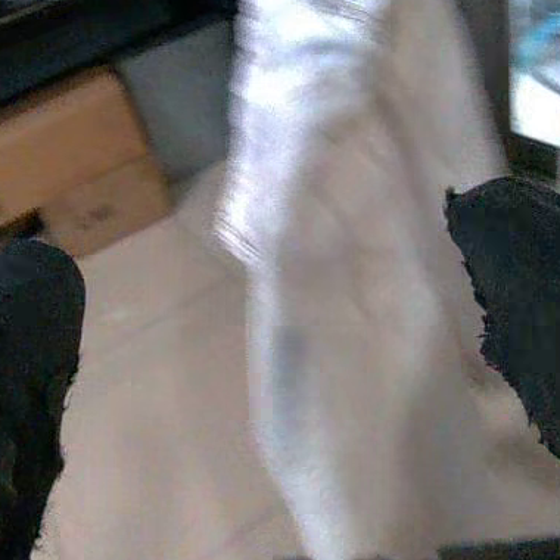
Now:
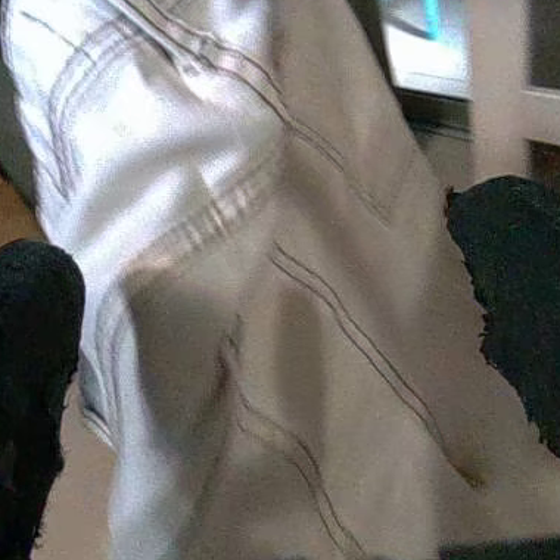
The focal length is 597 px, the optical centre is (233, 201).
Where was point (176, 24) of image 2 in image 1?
[341, 6]
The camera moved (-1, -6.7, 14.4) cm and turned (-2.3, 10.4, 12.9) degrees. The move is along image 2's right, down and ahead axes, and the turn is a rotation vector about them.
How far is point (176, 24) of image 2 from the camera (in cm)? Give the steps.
Same point in image 1: (341, 6)
Lens distortion: small
Without the rotation = (341, 6) rotated by (2.3, -10.4, -12.9) degrees = (184, -26)
Disparity in y = -26 - 24 = -50 px
Pixels from centre = -26 - 201 = -227 px
Depth = (focal length · move down - pixels from centre · move ahead) / disparity = (597 · (-6.7) - (-227) · 14.4) / (-50) = (-3999.9 - (-3268.8)) / (-50) = -731.1 / (-50) = 14.6 cm
